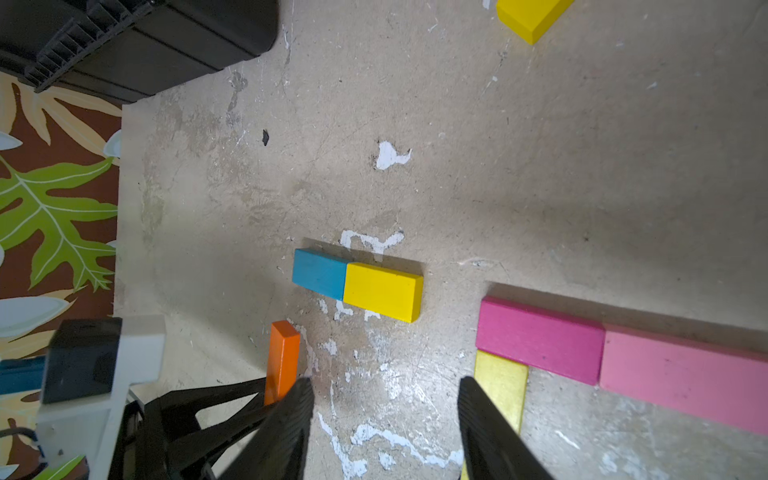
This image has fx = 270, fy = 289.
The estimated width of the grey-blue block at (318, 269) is 32 millimeters.
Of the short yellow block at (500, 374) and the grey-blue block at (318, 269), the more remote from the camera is the grey-blue block.
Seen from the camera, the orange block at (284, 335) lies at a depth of 215 millimeters.
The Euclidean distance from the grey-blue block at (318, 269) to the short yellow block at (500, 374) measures 151 millimeters.
